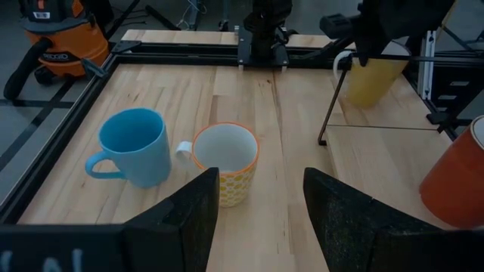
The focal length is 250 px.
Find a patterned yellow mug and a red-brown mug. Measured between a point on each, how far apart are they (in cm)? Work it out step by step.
Patterned yellow mug: pixel (225, 163), depth ≈ 34.1 cm
Red-brown mug: pixel (454, 181), depth ≈ 29.4 cm
Difference across the image ≈ 28.1 cm
Depth difference = 34.1 - 29.4 = 4.7 cm
Distance = √(difference across the image² + depth difference²) = √(28.1² + 4.7²) = 28.5 cm
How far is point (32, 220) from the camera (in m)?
0.35
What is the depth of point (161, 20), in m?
2.83
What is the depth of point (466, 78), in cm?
61.5
